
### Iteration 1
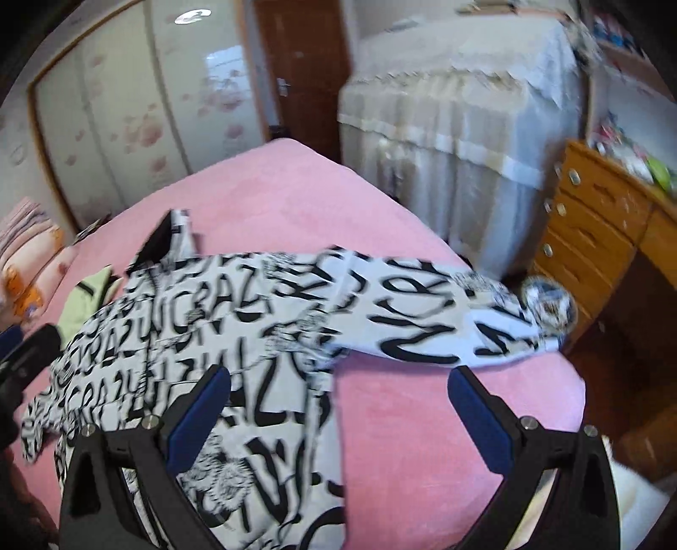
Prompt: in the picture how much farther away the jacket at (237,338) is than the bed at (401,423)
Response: Approx. 0.108 m.


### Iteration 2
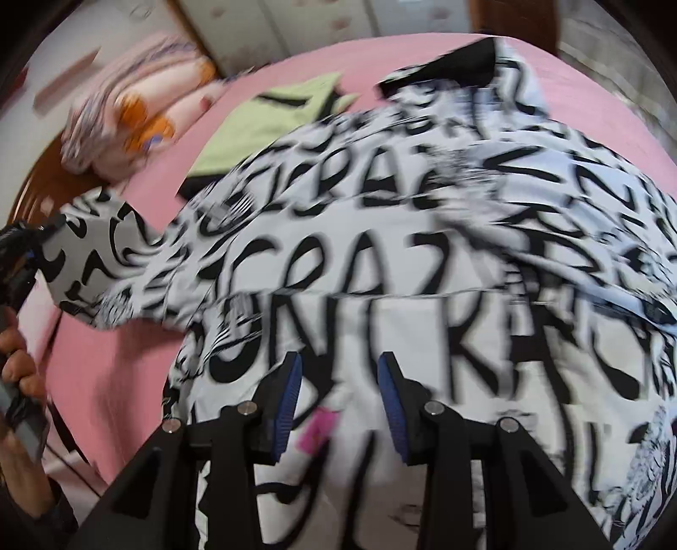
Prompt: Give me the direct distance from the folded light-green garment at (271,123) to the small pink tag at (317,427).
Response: Approx. 0.431 m.

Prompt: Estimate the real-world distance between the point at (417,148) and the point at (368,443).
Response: Approx. 0.284 m.

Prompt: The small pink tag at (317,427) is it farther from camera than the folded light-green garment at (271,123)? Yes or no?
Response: No.


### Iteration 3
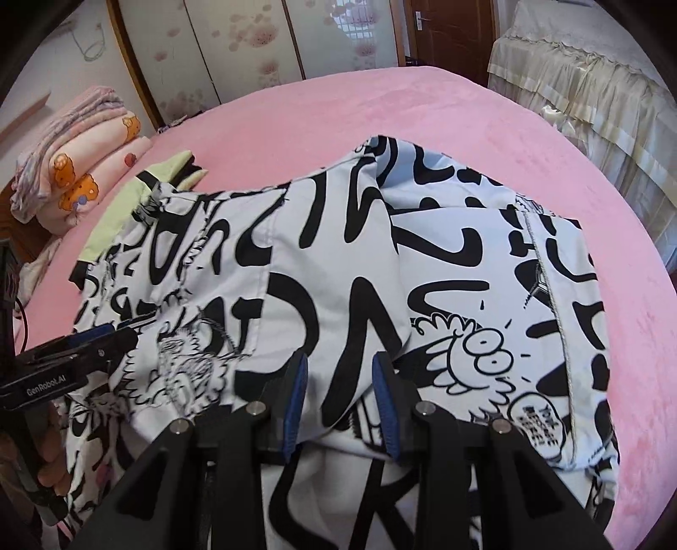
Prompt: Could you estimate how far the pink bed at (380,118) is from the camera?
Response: Approx. 0.411 m.


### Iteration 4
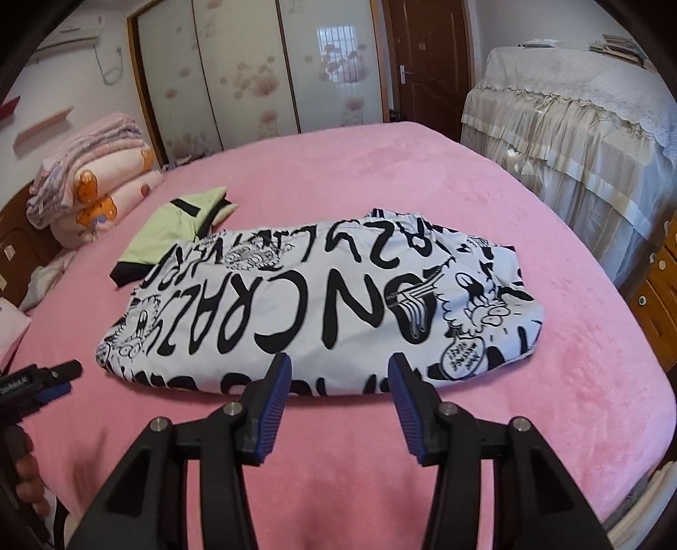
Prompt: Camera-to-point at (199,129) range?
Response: Approx. 1.686 m.

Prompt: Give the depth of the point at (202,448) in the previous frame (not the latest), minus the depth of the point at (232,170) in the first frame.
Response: -0.975 m.

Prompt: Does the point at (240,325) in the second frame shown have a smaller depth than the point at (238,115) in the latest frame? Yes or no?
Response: Yes.

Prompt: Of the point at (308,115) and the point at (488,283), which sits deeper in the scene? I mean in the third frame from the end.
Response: The point at (308,115).

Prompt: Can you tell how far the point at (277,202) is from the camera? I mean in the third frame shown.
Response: Approx. 0.221 m.

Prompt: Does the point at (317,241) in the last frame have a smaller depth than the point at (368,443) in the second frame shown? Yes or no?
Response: No.

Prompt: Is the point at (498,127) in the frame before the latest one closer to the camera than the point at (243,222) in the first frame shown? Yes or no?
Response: Yes.

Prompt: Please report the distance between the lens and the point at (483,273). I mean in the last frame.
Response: Approx. 0.301 m.

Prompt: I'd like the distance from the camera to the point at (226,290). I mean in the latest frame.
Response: Approx. 0.288 m.

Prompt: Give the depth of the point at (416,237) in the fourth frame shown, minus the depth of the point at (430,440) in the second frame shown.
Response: 0.295 m.

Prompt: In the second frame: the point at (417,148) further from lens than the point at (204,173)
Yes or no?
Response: No.

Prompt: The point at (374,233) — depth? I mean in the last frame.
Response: Approx. 0.367 m.

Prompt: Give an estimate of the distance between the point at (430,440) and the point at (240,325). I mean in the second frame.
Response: Approx. 0.180 m.

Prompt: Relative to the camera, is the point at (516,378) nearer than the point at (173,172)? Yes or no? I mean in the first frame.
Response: Yes.

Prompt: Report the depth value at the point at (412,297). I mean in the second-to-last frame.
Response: Approx. 0.185 m.

